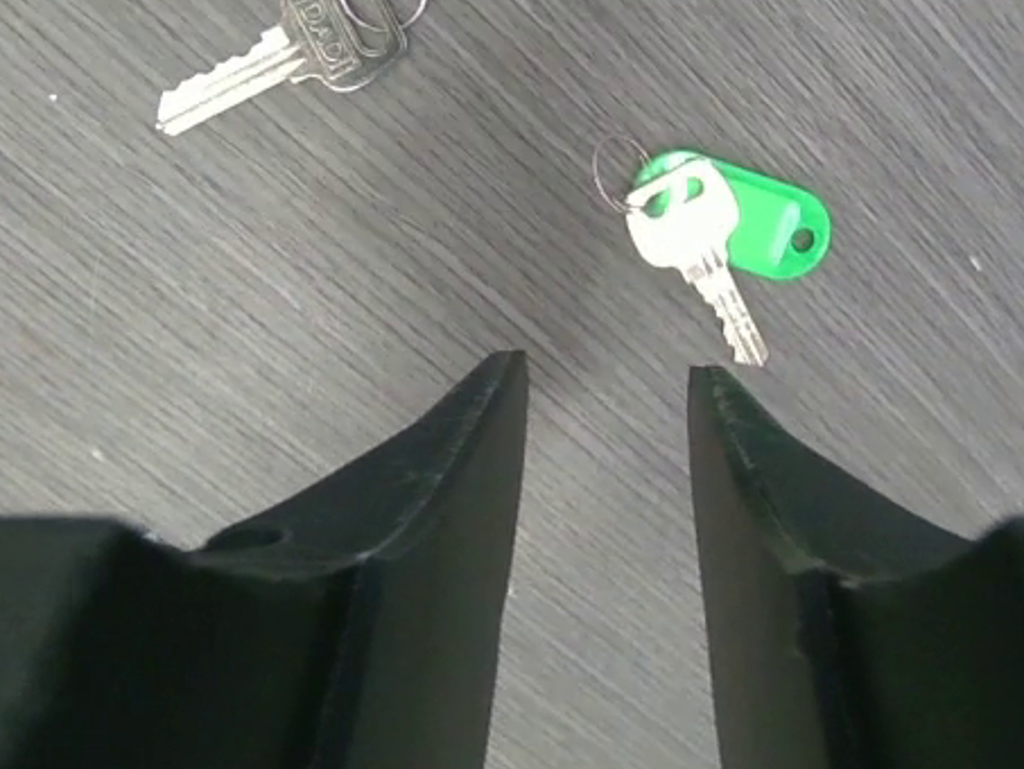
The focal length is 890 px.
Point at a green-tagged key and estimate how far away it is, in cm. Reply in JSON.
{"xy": [783, 231], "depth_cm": 20.8}
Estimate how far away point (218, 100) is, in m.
0.181
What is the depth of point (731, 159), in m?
0.206
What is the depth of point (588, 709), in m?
0.220
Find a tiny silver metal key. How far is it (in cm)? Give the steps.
Pixel: (688, 240)
Edges: (662, 174), (757, 364)
Apparent span = √((757 − 662)² + (364 − 174)²) = 212 px
Real span ≈ 5.2 cm
Depth = focal length × real span / apparent span = 890 × 5.2 / 212 = 21.8 cm
